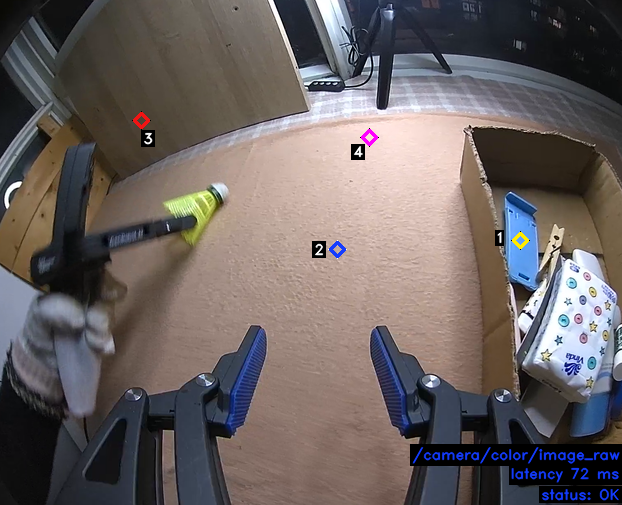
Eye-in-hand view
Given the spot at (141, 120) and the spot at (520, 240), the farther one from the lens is the spot at (141, 120).
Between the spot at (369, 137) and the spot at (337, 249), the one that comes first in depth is the spot at (337, 249).
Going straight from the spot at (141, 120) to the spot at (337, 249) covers 50.4cm.
